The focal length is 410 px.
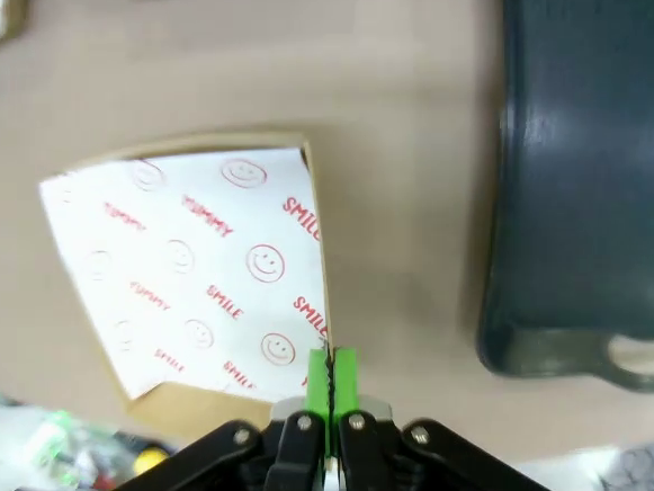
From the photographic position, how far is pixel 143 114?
0.210 metres

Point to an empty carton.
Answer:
(188,277)

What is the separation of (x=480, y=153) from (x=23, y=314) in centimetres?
36.3

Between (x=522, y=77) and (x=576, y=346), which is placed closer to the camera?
(x=522, y=77)

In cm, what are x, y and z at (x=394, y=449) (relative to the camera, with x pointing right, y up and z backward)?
(1.7, -5.1, -9.3)

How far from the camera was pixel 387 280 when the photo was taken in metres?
0.229

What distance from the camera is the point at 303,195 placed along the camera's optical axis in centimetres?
14.6

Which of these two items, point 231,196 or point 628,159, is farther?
point 628,159

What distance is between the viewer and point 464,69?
0.604 ft

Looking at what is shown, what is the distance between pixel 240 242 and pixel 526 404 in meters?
0.227

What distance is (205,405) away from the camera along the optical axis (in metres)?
0.209

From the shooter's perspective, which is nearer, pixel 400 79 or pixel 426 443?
pixel 426 443

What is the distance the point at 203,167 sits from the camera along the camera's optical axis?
5.98 inches

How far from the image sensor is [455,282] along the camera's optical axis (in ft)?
0.736

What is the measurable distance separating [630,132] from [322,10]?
0.178 metres

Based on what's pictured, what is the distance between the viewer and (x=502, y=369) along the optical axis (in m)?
0.207

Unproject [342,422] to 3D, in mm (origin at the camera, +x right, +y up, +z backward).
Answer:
(4, -45, -98)

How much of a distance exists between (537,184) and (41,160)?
1.012 ft
